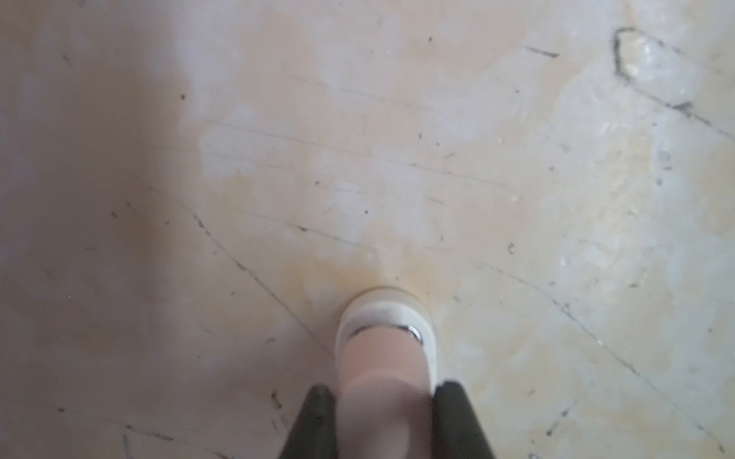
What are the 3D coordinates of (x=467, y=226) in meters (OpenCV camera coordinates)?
(0.028, -0.001, 0.118)

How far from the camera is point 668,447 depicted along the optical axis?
137 mm

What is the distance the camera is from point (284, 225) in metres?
0.12

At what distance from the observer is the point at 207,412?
0.14m

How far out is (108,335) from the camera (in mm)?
136

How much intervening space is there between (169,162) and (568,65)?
107 millimetres

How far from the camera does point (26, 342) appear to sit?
13.8 centimetres

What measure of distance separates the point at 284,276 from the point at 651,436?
0.12 meters

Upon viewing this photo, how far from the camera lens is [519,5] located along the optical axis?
3.90 inches

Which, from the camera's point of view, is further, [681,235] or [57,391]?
[57,391]

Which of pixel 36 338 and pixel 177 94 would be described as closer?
pixel 177 94

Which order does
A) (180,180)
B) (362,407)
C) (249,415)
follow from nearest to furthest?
(362,407), (180,180), (249,415)

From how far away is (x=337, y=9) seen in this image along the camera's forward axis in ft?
0.34

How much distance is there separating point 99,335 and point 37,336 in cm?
1.9

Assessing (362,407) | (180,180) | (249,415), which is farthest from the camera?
(249,415)

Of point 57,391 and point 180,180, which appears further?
point 57,391

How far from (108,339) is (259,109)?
0.08 m

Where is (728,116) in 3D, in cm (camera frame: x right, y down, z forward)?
(9.3, -2.7, 10.5)

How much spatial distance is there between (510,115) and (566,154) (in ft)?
0.06

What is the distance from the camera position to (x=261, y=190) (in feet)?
0.39

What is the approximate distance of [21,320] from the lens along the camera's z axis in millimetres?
136

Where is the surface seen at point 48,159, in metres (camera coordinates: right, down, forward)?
(-0.086, -0.018, 0.120)

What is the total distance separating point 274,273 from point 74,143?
6.3 centimetres
